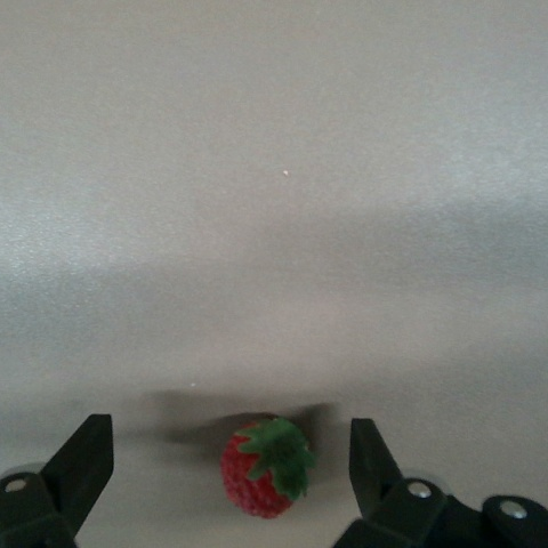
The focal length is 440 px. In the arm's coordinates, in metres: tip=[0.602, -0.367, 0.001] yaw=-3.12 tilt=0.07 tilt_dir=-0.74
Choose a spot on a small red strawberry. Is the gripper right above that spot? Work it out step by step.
Small red strawberry: at (267, 457)
Where the gripper would land: (231, 446)
Offset right in the picture ≈ 0.014 m
Offset up in the picture ≈ 0.003 m
Picture right, in the arm's axes = (cos(yaw), sin(yaw)) = (cos(-3.12), sin(-3.12)) = (-1.000, -0.022)
Picture up, in the arm's axes = (-sin(yaw), cos(yaw)) = (0.022, -1.000)
Move = offset right · picture right + offset up · picture up = 0.014 · (-1.000, -0.022) + 0.003 · (0.022, -1.000) = (-0.014, -0.003) m
Goal = tip + move = (0.602, -0.367) + (-0.014, -0.003) = (0.588, -0.370) m
Distance to move = √((-0.014)² + (-0.003)²) = 0.014 m
Lined up (within 0.02 m)? 0.014 < 0.02, so yes
